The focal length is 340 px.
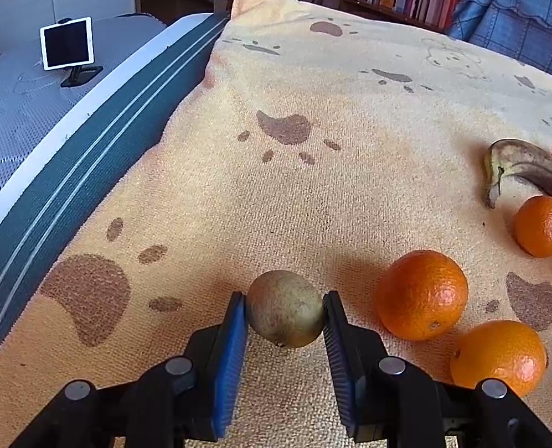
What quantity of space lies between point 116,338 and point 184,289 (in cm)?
3.8

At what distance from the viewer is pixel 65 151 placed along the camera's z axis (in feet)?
0.713

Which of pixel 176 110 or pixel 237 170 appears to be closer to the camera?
pixel 237 170

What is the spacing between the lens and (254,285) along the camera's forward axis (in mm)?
117

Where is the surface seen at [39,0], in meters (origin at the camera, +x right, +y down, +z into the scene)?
(-2.233, -2.056, 2.074)

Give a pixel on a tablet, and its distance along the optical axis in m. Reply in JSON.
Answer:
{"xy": [67, 43], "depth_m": 0.896}

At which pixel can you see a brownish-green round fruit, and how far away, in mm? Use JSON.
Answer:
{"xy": [285, 316], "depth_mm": 107}

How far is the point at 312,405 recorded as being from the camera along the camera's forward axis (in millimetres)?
116

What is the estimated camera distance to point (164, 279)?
0.146 m

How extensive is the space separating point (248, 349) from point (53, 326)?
8.2cm

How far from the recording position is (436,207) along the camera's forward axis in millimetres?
197

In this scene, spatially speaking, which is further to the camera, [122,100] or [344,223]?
[122,100]

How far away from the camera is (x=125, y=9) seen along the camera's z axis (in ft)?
8.575

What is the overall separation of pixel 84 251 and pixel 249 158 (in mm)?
115

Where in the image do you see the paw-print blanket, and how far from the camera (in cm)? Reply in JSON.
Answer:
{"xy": [344, 115], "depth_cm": 24.9}

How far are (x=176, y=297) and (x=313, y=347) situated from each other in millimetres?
62

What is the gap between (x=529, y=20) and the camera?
77.1cm

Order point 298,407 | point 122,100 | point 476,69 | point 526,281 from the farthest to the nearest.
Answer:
point 476,69, point 122,100, point 526,281, point 298,407

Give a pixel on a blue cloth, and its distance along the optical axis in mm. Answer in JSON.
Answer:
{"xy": [526, 27], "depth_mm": 792}

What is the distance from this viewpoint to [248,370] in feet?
0.406

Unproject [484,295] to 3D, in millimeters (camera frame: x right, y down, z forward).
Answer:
(113, 39, 157)
